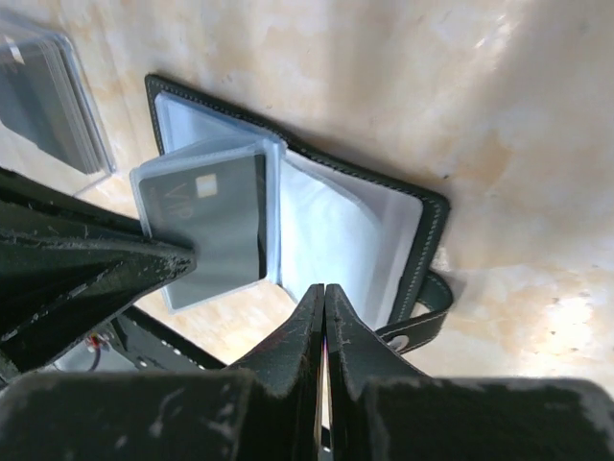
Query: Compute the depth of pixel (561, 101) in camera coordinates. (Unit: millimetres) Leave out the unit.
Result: 113
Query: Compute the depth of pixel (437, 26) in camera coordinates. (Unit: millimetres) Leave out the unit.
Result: 121
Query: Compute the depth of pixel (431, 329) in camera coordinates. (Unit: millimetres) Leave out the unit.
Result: 175
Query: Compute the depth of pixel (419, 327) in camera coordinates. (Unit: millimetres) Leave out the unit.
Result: 169
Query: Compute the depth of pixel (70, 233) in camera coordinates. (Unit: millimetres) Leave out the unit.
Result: 152
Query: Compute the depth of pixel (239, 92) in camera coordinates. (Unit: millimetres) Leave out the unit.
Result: 184
